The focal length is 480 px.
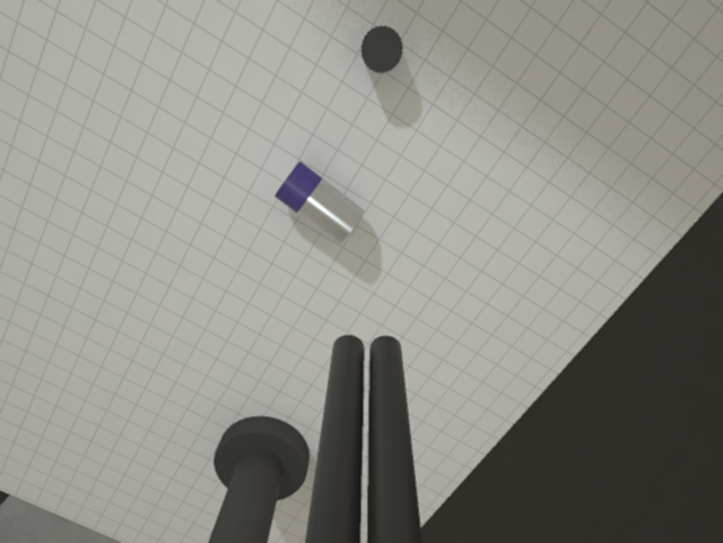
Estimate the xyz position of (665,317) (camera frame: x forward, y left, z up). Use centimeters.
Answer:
(133.0, -84.8, -12.7)

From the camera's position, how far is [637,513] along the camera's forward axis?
5.195ft

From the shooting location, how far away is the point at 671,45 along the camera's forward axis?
0.34 meters

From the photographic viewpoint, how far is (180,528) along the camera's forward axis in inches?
20.08

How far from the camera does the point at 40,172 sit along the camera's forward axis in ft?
1.24

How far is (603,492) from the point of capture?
1556 mm

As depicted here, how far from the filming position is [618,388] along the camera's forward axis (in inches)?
55.72

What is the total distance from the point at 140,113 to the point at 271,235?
0.13m

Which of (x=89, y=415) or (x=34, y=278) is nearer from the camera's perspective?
(x=34, y=278)

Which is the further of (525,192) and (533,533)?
(533,533)

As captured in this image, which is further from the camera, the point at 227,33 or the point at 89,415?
the point at 89,415

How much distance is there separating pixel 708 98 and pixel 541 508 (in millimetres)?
1578

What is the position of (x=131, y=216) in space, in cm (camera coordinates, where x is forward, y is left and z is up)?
(38.9, 18.7, 4.5)

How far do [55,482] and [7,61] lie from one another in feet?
1.31

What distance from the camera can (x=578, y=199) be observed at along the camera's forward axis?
1.229ft

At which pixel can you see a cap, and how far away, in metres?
[382,49], 0.316 metres

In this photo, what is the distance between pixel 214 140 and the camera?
1.200ft

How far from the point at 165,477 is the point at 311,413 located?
0.17 metres

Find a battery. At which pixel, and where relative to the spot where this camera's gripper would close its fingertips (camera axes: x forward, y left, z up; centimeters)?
[319, 203], offset (24.3, 3.2, 7.3)
